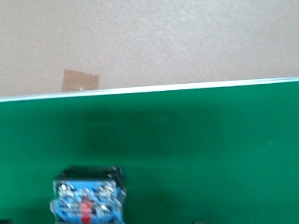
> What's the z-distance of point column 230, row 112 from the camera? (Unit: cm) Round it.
17
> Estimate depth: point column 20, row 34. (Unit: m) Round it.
0.24
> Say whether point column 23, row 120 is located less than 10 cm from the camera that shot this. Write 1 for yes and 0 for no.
0
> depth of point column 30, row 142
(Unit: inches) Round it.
7
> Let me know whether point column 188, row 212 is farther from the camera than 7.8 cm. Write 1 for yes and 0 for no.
1
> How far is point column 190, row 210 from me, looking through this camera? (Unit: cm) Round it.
18
